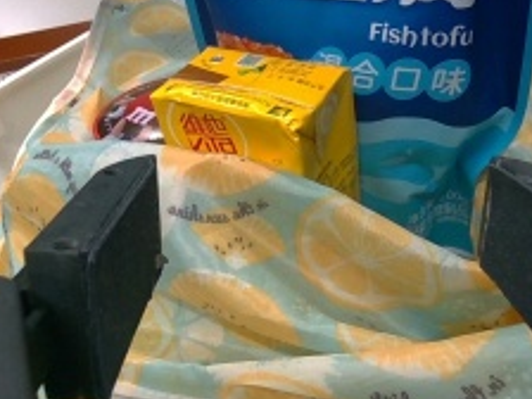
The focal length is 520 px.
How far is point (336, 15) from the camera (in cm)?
19.1
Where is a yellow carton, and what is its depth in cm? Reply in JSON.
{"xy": [252, 105], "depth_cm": 17.0}
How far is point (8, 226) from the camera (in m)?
0.21
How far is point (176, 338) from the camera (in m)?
0.17
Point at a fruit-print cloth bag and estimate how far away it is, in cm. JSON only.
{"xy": [328, 331], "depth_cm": 15.2}
